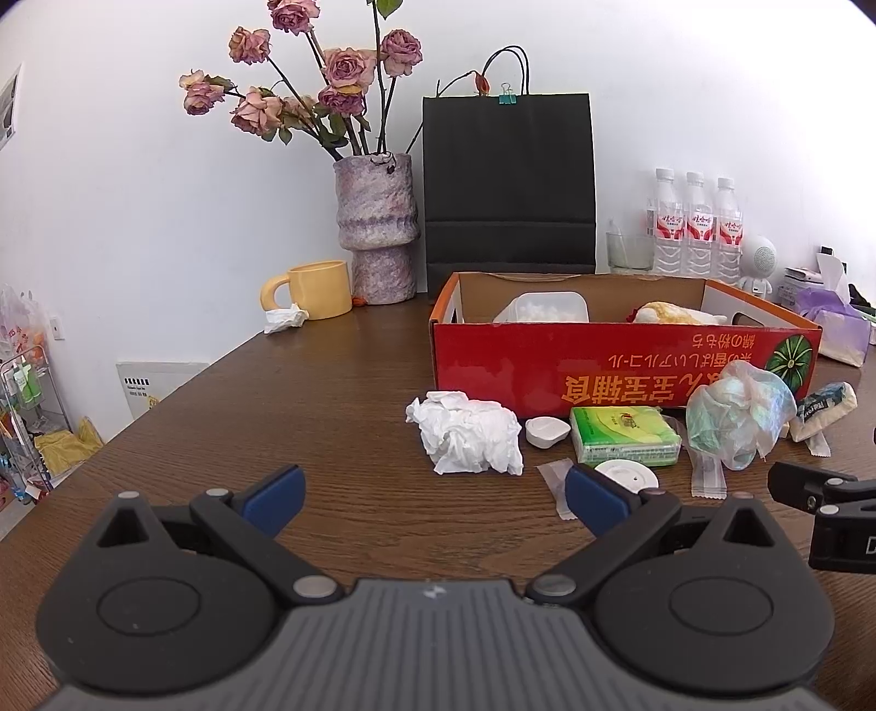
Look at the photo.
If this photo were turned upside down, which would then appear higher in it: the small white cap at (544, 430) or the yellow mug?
the small white cap
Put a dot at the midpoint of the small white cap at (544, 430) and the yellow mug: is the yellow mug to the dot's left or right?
left
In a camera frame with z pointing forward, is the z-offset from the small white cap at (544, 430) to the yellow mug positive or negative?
positive
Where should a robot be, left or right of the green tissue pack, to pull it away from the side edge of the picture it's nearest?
left
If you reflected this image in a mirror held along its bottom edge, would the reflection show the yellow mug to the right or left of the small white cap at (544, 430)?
left
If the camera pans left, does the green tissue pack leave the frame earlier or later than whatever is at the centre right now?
earlier
